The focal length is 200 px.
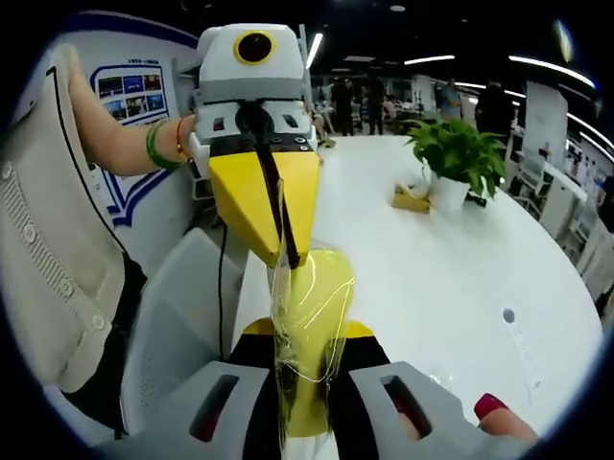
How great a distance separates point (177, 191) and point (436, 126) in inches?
87.22

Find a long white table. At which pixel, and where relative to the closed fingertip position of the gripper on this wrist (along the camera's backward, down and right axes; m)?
(432, 259), offset (-0.308, 0.027, 0.298)

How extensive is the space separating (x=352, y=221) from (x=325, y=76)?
5563 millimetres

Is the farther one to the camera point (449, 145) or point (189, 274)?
point (449, 145)

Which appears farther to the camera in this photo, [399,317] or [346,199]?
[346,199]

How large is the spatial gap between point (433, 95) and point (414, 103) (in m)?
0.576

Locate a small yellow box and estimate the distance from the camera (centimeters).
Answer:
[411, 199], 58.9 centimeters

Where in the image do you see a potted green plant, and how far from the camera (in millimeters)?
(457, 158), 422 millimeters

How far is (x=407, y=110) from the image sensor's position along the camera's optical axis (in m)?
4.131

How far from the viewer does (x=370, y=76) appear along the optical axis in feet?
13.073

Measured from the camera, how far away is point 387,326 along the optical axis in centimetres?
32.3

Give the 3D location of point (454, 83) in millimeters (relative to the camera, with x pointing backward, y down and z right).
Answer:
(-2837, -3261, 3333)

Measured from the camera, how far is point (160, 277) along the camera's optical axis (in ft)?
0.933

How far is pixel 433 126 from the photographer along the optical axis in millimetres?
488

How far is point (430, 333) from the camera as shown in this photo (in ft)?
0.950

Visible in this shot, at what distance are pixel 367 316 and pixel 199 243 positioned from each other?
0.370 m

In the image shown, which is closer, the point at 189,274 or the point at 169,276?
the point at 169,276

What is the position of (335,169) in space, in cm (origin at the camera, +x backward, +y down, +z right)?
(-96.5, -28.1, 13.2)

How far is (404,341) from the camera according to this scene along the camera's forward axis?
0.290 meters

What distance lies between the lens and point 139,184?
49.66 inches
